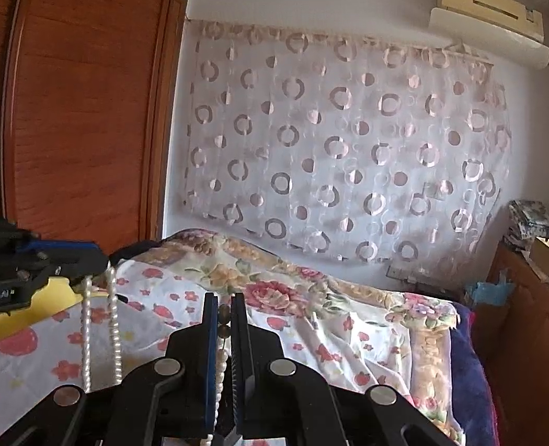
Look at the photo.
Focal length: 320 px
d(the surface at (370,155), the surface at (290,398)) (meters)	2.06
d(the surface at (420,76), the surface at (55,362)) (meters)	2.20
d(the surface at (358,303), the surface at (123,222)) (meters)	1.06
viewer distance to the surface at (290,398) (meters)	0.07
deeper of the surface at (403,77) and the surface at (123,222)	surface at (403,77)
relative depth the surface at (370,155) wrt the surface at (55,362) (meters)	1.60
